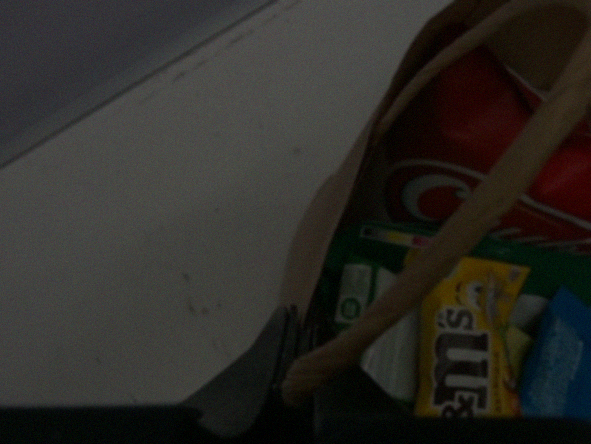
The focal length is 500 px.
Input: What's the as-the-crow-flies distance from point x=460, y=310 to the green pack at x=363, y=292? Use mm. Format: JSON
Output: {"result_mm": 45}
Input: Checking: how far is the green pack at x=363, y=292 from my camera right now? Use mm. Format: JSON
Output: {"result_mm": 234}
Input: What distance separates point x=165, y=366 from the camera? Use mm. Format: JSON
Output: {"result_mm": 445}
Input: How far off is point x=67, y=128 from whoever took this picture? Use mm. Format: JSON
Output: {"result_mm": 531}
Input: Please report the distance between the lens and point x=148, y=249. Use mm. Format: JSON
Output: {"result_mm": 481}
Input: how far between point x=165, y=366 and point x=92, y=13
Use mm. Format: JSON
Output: {"result_mm": 335}
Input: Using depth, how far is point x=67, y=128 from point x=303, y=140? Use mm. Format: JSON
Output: {"result_mm": 244}
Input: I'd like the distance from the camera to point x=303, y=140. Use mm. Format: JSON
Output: {"result_mm": 508}
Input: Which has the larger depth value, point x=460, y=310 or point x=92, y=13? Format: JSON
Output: {"result": "point x=92, y=13"}
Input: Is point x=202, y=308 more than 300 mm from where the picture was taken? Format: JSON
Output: {"result": true}
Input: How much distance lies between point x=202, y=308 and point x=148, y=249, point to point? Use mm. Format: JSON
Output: {"result_mm": 78}
